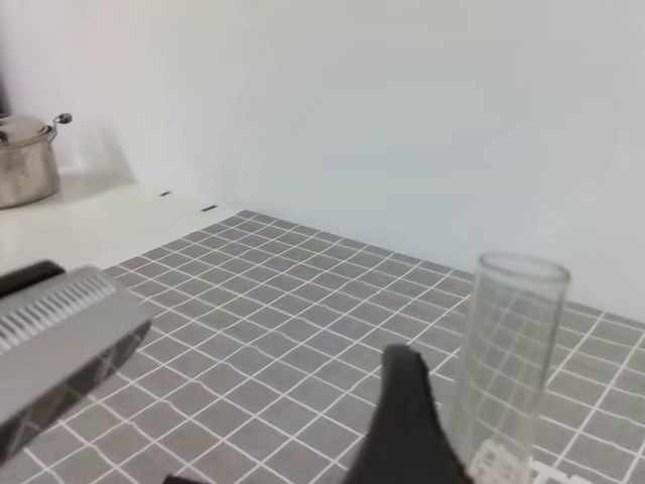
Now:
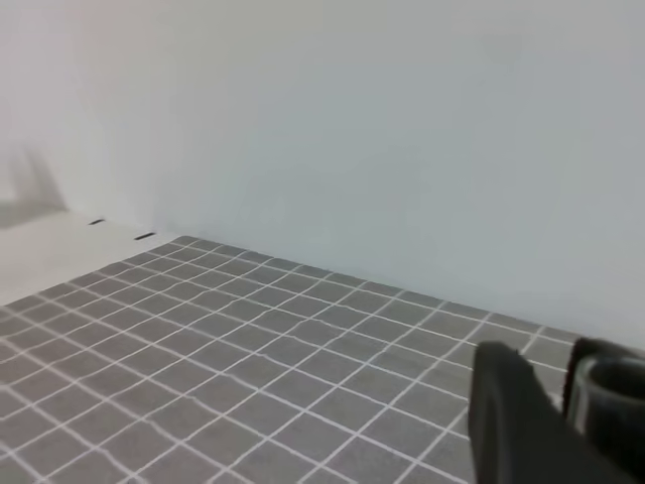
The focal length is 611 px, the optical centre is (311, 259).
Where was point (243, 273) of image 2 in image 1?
[298, 243]
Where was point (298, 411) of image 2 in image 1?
[353, 342]
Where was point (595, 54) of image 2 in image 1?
[566, 104]
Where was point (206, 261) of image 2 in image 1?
[266, 233]
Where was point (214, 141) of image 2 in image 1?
[275, 137]
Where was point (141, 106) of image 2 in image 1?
[213, 104]
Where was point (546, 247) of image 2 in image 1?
[528, 233]
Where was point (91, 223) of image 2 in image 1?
[160, 195]
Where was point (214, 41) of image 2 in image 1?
[280, 61]
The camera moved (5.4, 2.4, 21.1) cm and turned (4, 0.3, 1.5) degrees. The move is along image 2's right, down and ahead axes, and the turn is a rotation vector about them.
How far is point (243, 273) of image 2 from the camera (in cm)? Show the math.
Same point in image 1: (298, 243)
Lens distortion: small
Corrected for the turn = (298, 243) rotated by (-4, -0.3, -1.5) degrees = (295, 286)
Parallax in x = 295 − 243 = 52 px
Pixels from centre = 295 − 311 = -16 px
Depth = (focal length × move right − pixels from centre × move ahead) / parallax = (611 × 5.4 − (-16) × 21.1) / 52 = (3299.4 − (-337.6)) / 52 = 3637 / 52 = 69.9 cm
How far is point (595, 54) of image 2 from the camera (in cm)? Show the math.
Same point in image 1: (566, 104)
Lens distortion: small
Corrected for the turn = (566, 104) rotated by (-4, -0.3, -1.5) degrees = (555, 143)
Parallax in y = 143 − 54 = 89 px
Pixels from centre = 143 − 259 = -116 px
Depth = (focal length × move down − pixels from centre × move ahead) / parallax = (611 × 2.4 − (-116) × 21.1) / 89 = (1466.4 − (-2447.6)) / 89 = 3914 / 89 = 44.0 cm
